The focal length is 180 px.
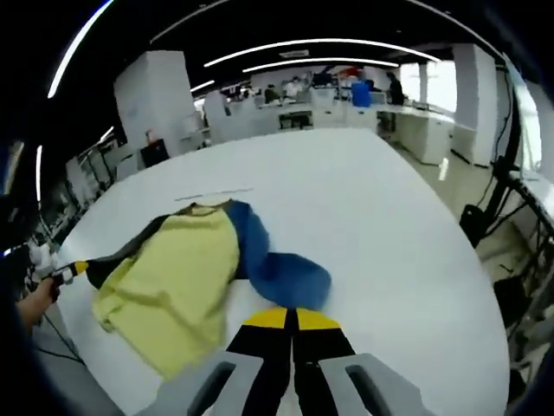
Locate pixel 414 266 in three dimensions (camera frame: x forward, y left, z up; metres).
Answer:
(0.214, -0.184, -0.062)

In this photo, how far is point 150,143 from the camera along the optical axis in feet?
6.675

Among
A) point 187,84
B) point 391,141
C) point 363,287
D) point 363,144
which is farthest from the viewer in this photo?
point 391,141

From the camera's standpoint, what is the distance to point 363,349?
152 millimetres

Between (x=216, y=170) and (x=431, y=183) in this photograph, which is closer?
(x=216, y=170)

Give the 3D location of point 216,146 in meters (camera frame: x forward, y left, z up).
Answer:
(0.962, 0.411, 0.449)

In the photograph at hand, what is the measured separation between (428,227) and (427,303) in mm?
155

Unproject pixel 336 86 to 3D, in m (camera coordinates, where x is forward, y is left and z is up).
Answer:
(4.294, -1.498, 4.144)

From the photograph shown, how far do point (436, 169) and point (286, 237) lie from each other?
283.7cm

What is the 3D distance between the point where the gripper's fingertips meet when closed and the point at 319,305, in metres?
0.087

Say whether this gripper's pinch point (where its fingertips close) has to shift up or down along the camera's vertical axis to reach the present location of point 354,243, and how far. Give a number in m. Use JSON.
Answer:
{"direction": "up", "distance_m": 0.023}

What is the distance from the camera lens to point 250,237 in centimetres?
29.9

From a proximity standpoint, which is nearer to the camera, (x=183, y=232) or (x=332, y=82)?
(x=183, y=232)

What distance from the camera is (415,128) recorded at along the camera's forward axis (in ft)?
6.535

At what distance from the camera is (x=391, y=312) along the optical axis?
176 millimetres

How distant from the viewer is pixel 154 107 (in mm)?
1789

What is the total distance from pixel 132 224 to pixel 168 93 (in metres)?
2.919

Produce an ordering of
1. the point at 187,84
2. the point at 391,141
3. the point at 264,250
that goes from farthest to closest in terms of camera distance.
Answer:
1. the point at 391,141
2. the point at 187,84
3. the point at 264,250

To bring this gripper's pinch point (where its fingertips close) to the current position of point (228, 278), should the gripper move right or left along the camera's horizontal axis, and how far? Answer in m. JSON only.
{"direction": "left", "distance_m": 0.095}

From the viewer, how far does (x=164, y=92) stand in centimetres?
185.8

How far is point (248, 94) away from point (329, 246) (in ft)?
15.968

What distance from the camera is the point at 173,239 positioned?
1.131 feet

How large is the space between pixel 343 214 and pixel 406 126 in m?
3.106

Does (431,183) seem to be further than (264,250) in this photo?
Yes

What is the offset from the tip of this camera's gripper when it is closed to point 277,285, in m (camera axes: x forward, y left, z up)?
(0.085, 0.022, -0.019)

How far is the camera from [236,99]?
386.0 cm

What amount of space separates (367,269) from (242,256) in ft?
0.616
